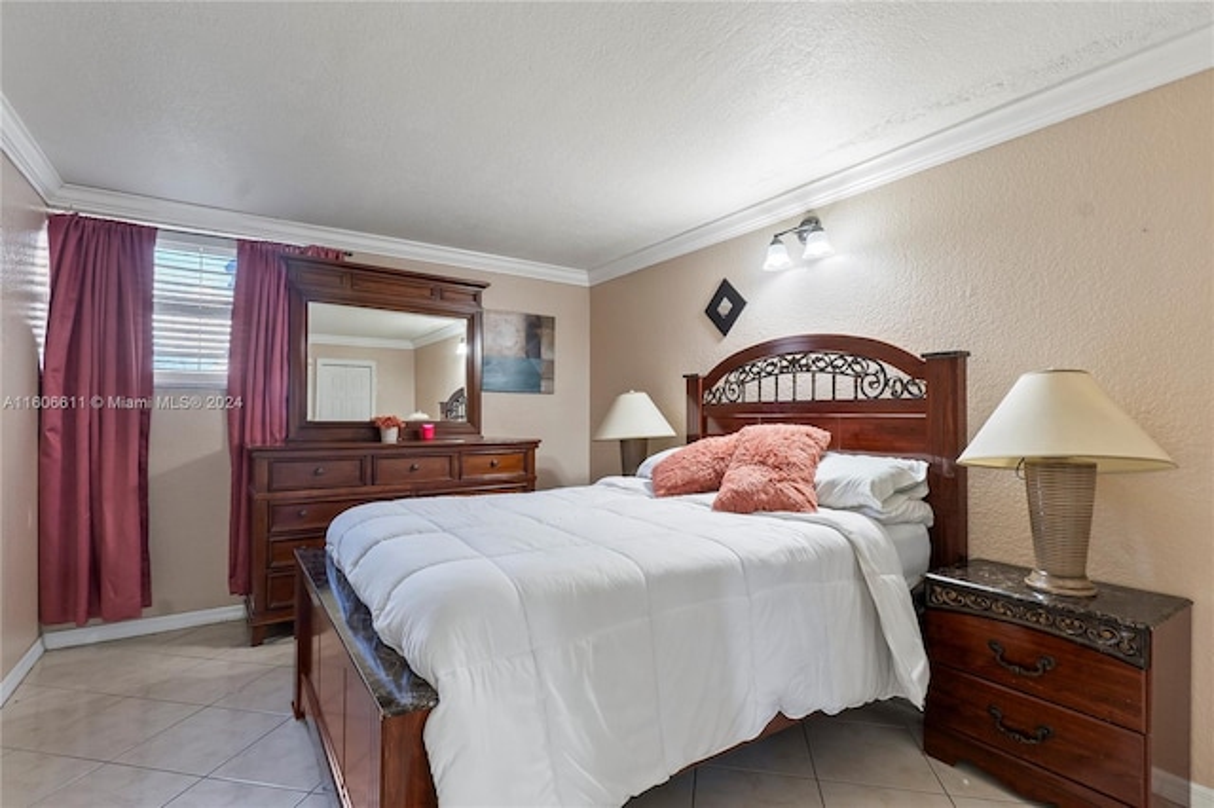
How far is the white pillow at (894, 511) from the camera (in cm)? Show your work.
Opposite edges: (854, 509), (933, 514)
Real size ≈ 31.2 cm
Apparent size = √((933 − 854)² + (514 − 509)²) = 79 px
Focal length ≈ 570 px
Distance from the camera = focal length × real size / apparent size = 570 × 31.2 / 79 = 225.1 cm
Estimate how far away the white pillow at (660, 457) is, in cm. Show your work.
Opposite edges: (643, 479), (676, 446)
Real size ≈ 27.2 cm
Apparent size = √((676 − 643)² + (479 − 446)²) = 47 px
Distance from the camera = focal length × real size / apparent size = 570 × 27.2 / 47 = 329.9 cm
